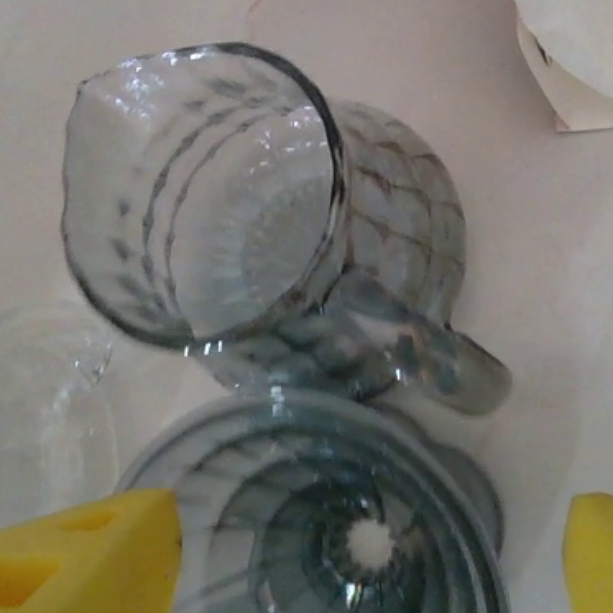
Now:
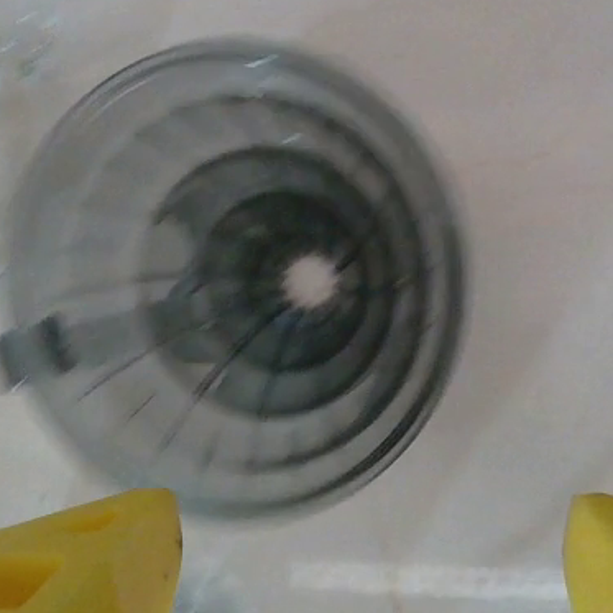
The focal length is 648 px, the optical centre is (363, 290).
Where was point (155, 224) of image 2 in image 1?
[216, 535]
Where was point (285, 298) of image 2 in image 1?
[352, 560]
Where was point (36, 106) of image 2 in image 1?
[106, 401]
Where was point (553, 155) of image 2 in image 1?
[582, 390]
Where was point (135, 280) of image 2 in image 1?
[204, 593]
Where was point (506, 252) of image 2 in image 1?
[556, 491]
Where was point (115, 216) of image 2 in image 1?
hidden
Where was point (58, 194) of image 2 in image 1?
hidden
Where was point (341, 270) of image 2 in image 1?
[398, 528]
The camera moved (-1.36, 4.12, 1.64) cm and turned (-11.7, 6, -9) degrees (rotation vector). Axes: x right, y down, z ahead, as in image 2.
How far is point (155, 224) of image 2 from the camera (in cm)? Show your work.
Same point in image 1: (216, 535)
Lens distortion: small
Corrected for the turn = (216, 535) rotated by (11.7, -6, 9) degrees = (126, 368)
Parallax in y = 368 − 224 = 144 px
Pixels from centre = 368 − 290 = 78 px
Depth = (focal length × move down − pixels from centre × move ahead) / parallax = (648 × 4.12 − 78 × 1.64) / 144 = (2669.76 − 127.92) / 144 = 2541.84 / 144 = 17.7 cm
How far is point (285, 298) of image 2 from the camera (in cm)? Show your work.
Same point in image 1: (352, 560)
Lens distortion: small
Corrected for the turn = (352, 560) rotated by (11.7, -6, 9) degrees = (256, 407)
Parallax in y = 407 − 298 = 109 px
Pixels from centre = 407 − 290 = 117 px
Depth = (focal length × move down − pixels from centre × move ahead) / parallax = (648 × 4.12 − 117 × 1.64) / 109 = (2669.76 − 191.88) / 109 = 2477.88 / 109 = 22.7 cm
